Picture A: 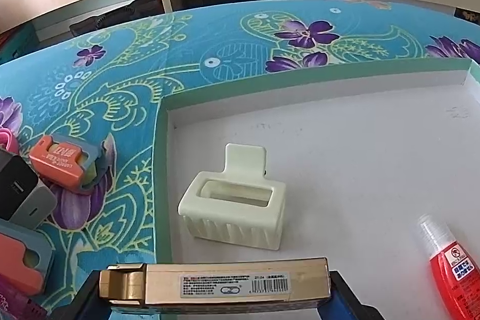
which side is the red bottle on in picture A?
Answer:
right
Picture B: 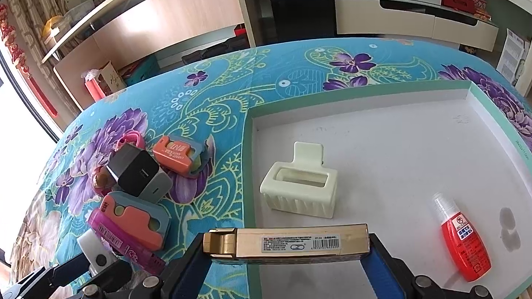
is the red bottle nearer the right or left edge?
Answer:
right
